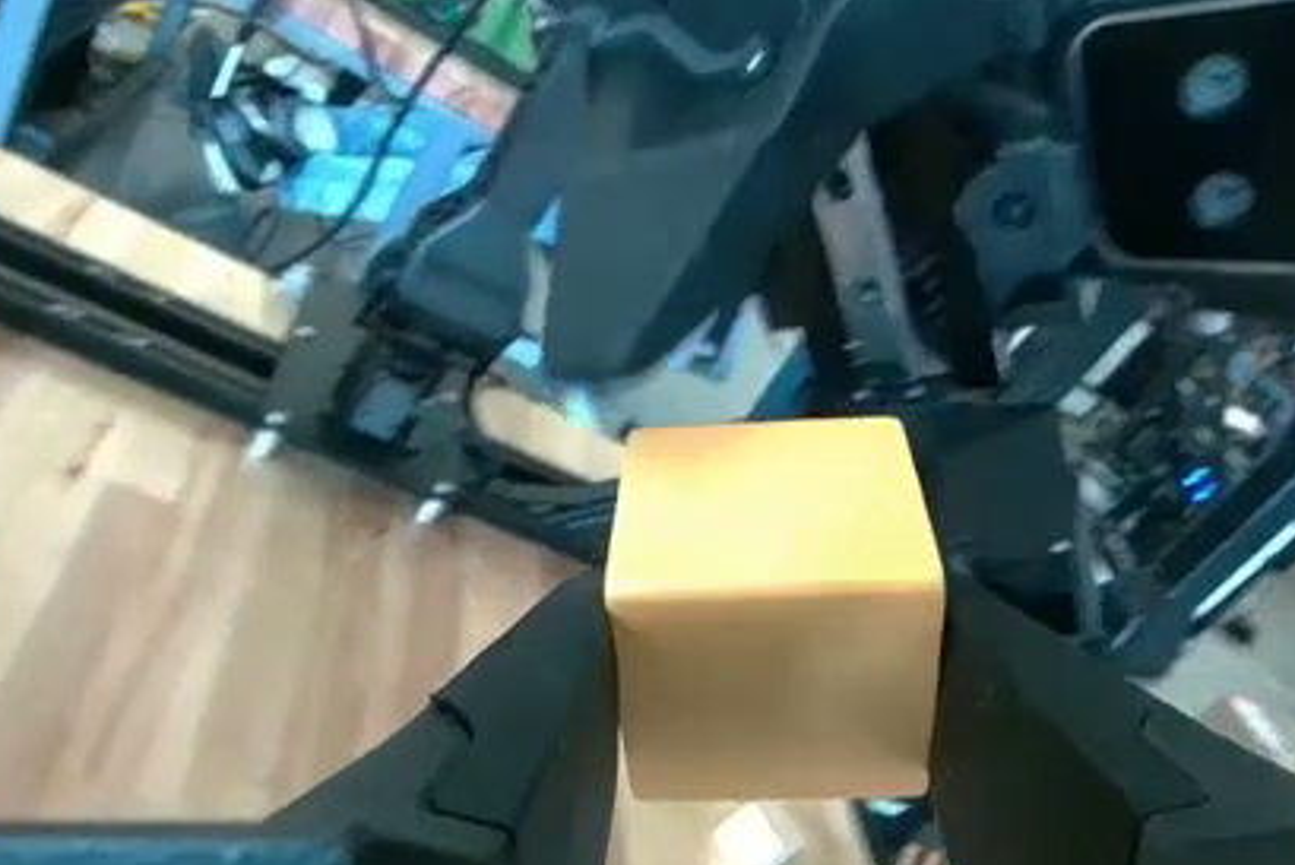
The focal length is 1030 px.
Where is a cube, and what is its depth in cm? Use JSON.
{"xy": [770, 606], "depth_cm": 9.6}
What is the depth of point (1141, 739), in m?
0.07
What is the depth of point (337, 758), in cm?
47.0
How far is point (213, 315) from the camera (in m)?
0.65
